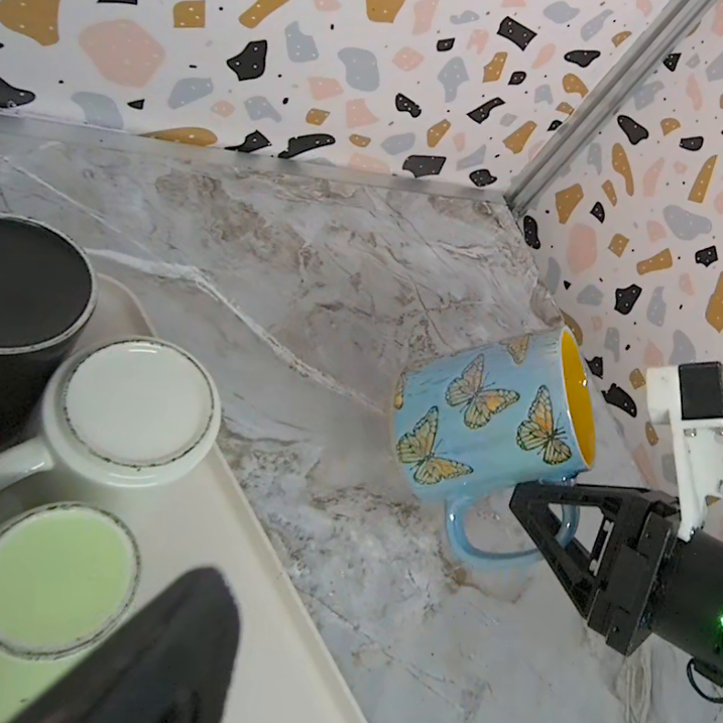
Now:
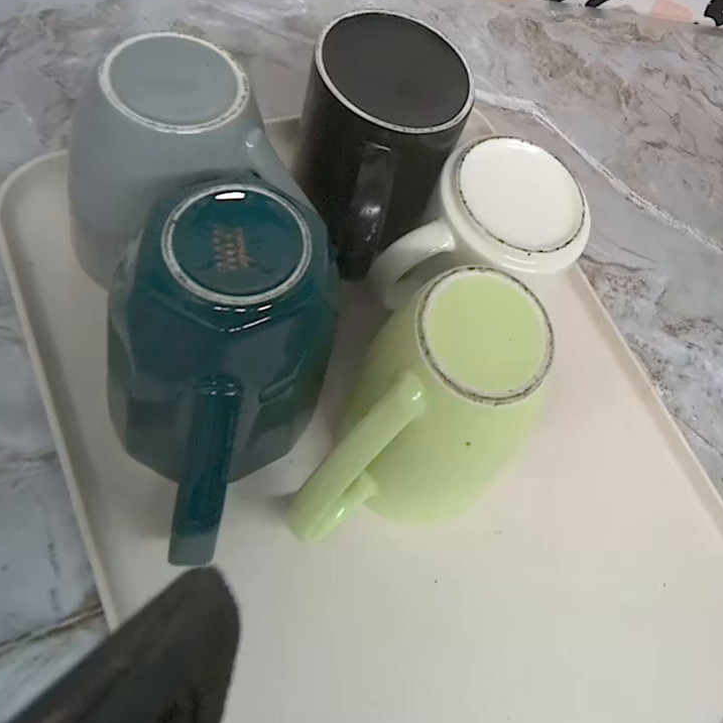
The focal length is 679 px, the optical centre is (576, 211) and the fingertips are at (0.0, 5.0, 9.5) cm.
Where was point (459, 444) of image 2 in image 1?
[12, 701]
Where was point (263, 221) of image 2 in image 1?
out of view
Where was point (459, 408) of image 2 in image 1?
[9, 669]
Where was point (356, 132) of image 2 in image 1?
out of view
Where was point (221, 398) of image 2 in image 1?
out of view
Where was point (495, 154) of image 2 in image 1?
[115, 362]
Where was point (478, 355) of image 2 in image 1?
[42, 607]
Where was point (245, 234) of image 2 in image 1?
out of view
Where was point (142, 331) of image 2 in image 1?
out of view
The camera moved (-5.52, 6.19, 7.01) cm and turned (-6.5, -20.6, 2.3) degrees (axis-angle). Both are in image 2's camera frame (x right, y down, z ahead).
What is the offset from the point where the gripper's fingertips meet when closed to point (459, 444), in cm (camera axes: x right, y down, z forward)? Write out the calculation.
Same point in image 1: (12, 701)
Lens distortion: small, but non-square pixels can throw off triangulation
Depth by eye ≈ 26.0 cm
Right of the camera ≈ -4.5 cm
Down from the camera ≈ 8.3 cm
From the fingertips = (right, down, depth) - fingertips = (-4.5, 8.3, 26.0) - (0.0, 5.0, 9.5) = (-4.5, 3.3, 16.5) cm
Would closing now pinch that exact spot? no
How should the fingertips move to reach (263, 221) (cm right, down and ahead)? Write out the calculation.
Same point in image 1: out of view, so can't triangulate
Depth by eye ≈ 23.8 cm
Right of the camera = (x - centre x) * depth / focal length = (263 - 576) * 23.8 / 679 = -11.0 cm
Down from the camera = (y - centre y) * depth / focal length = (221 - 211) * 23.8 / 679 = 0.4 cm
From the fingertips = (right, down, depth) - fingertips = (-11.0, 0.4, 23.8) - (0.0, 5.0, 9.5) = (-11.0, -4.6, 14.3) cm
Would closing now pinch that exact spot? no
